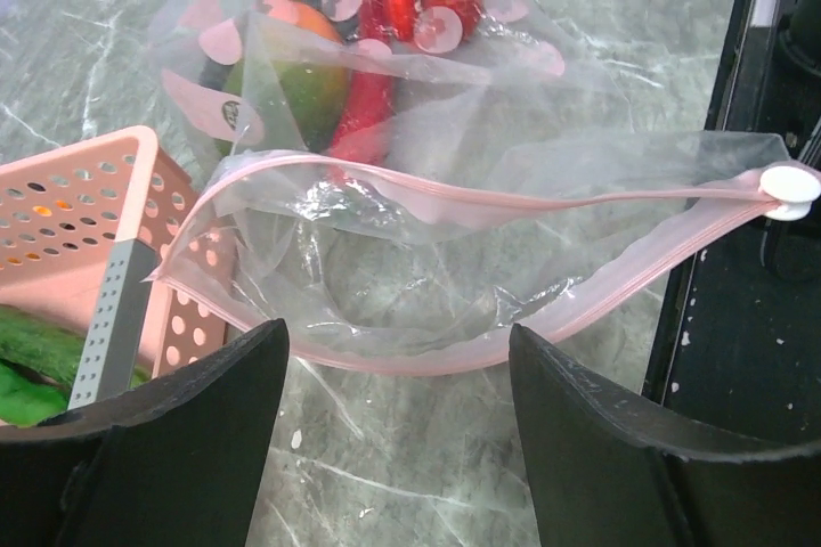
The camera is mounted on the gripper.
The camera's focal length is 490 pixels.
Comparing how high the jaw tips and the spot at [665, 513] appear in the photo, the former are higher.
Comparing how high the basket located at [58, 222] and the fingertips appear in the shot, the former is higher.
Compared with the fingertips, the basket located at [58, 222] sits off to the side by 19.9 centimetres to the left.
